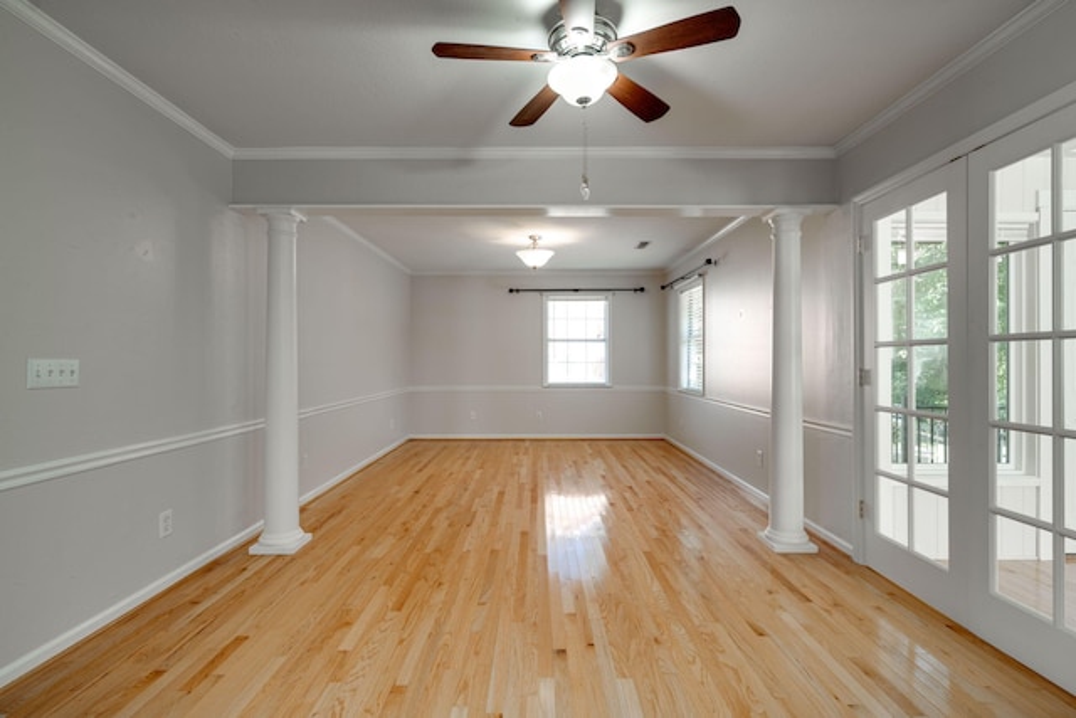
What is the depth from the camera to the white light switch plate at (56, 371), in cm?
196.3
